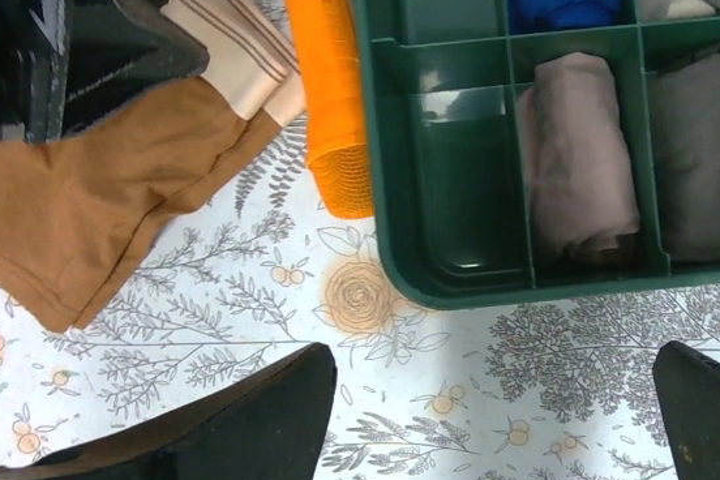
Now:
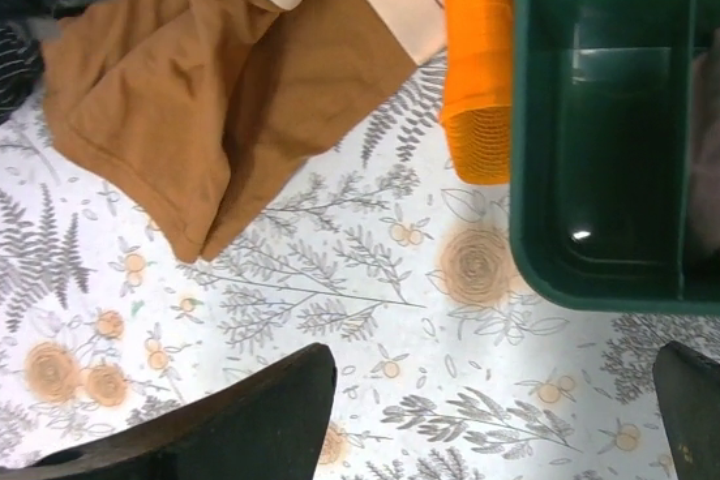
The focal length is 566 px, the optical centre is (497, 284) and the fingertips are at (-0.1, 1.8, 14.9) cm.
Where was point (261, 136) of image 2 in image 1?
[127, 198]
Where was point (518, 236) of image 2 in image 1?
[389, 257]
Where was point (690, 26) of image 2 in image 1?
[510, 65]
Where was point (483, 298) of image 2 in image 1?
[369, 324]
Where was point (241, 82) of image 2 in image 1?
[100, 149]
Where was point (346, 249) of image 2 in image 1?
[229, 298]
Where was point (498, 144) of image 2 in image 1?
[362, 178]
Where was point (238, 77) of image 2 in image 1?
[96, 144]
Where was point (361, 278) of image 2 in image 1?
[248, 323]
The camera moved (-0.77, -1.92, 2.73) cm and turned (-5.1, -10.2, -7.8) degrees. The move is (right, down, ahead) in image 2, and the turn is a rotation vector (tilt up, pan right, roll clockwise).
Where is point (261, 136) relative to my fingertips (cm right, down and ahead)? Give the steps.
In image 1: (127, 198)
Lens distortion: small
Corrected for the turn = (127, 198) rotated by (5.1, 10.2, 7.8) degrees = (268, 116)
Parallax in y = 116 - 136 = -20 px
Pixels from centre = 116 - 284 = -168 px
Depth = (focal length * move down - pixels from centre * move ahead) / parallax = (566 * (-1.92) - (-168) * 2.73) / (-20) = (-1086.72 - (-458.64)) / (-20) = -628.08 / (-20) = 31.4 cm
Right of the camera = (x - centre x) * depth / focal length = (261 - 497) * 31.4 / 566 = -13.1 cm
Down from the camera = (y - centre y) * depth / focal length = (136 - 284) * 31.4 / 566 = -8.2 cm
From the fingertips = (right, down, depth) - fingertips = (-13.1, -8.2, 31.4) - (-0.1, 1.8, 14.9) = (-13.0, -10.0, 16.5) cm
Is that point where the fingertips would close? no
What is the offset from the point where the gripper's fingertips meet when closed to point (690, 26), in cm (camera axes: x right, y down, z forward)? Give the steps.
In image 1: (510, 65)
Lens distortion: small
Corrected for the turn = (510, 65) rotated by (5.1, 10.2, 7.8) degrees = (650, 10)
Parallax in x = 650 - 690 = -40 px
Pixels from centre = 650 - 497 = 153 px
Depth = (focal length * move right - pixels from centre * move ahead) / parallax = (566 * (-0.77) - 153 * 2.73) / (-40) = (-435.82 - 417.69) / (-40) = -853.51 / (-40) = 21.3 cm
Right of the camera = (x - centre x) * depth / focal length = (690 - 497) * 21.3 / 566 = 7.3 cm
Down from the camera = (y - centre y) * depth / focal length = (26 - 284) * 21.3 / 566 = -9.7 cm
From the fingertips = (right, down, depth) - fingertips = (7.3, -9.7, 21.3) - (-0.1, 1.8, 14.9) = (7.4, -11.5, 6.4) cm
Is that point where the fingertips would close? no
